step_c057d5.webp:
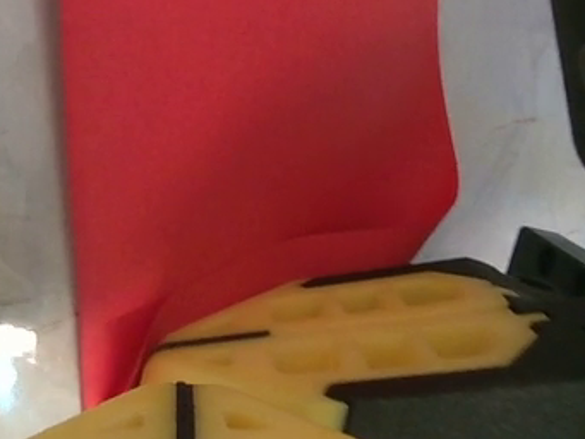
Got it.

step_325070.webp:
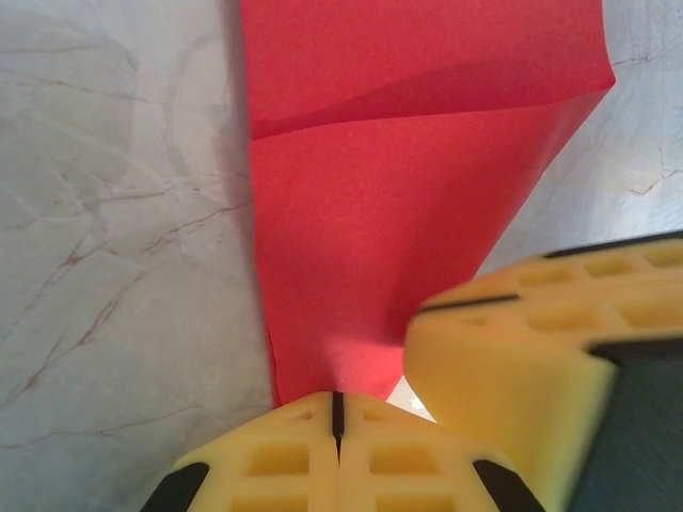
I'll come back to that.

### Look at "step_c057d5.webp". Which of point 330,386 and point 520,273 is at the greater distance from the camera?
Point 520,273 is farther.

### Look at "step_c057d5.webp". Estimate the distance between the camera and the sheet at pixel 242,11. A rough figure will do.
Somewhere near 112 millimetres.

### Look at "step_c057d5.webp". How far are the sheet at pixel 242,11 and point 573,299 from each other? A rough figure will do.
73 millimetres or so.

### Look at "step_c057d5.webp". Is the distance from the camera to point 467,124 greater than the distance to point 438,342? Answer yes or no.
Yes.

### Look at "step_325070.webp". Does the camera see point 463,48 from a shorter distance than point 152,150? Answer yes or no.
No.

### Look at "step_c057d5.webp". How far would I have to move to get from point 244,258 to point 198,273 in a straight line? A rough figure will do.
It comes to 12 millimetres.

